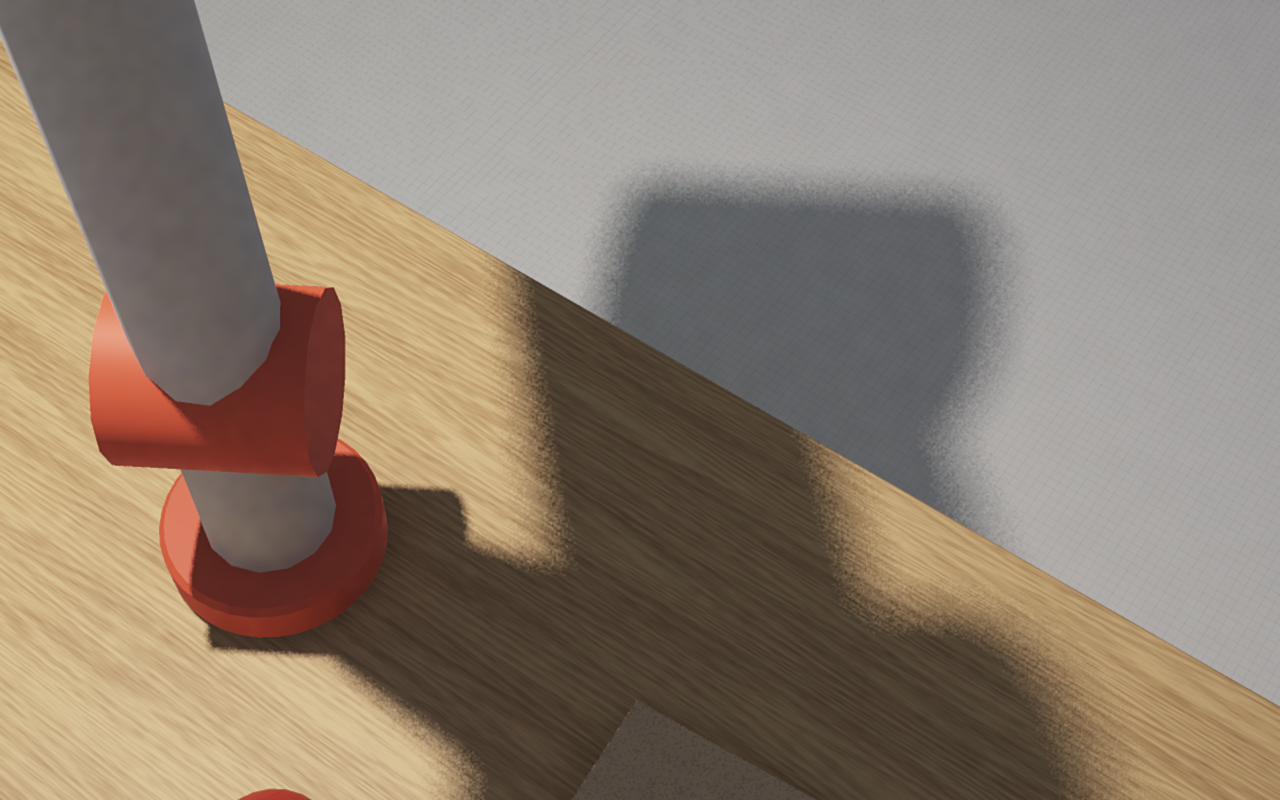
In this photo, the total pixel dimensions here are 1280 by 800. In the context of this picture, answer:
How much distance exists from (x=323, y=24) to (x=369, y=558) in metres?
1.365

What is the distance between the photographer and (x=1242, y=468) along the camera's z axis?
1976 mm

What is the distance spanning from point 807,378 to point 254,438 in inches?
44.47

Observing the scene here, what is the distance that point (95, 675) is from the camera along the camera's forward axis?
1134 millimetres

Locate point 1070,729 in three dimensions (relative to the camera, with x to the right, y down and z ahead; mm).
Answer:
(262, 201, 1112)

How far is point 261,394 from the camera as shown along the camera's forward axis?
0.975m

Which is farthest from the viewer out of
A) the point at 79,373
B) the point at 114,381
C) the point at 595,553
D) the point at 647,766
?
the point at 79,373

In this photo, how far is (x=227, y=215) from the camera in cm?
88.0

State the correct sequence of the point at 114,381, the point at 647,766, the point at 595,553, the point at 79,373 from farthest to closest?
1. the point at 79,373
2. the point at 595,553
3. the point at 647,766
4. the point at 114,381

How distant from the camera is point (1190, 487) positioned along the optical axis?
196.2cm

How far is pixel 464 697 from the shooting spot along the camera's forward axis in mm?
1125

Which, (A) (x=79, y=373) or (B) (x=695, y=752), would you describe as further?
(A) (x=79, y=373)

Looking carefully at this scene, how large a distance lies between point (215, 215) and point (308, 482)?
260mm

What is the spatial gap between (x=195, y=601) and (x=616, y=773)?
0.285 metres

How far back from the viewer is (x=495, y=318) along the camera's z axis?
1.287 meters

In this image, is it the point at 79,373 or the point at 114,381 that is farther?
the point at 79,373

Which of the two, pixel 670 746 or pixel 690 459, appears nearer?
pixel 670 746

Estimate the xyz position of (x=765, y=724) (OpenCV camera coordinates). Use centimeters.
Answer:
(7.7, 19.8, 111.4)

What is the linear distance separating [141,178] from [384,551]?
0.408 meters

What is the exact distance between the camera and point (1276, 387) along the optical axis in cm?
203.5

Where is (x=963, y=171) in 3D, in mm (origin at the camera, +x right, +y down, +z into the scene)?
(393, -277, 2213)

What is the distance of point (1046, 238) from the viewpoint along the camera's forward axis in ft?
7.069

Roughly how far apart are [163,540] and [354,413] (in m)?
0.162
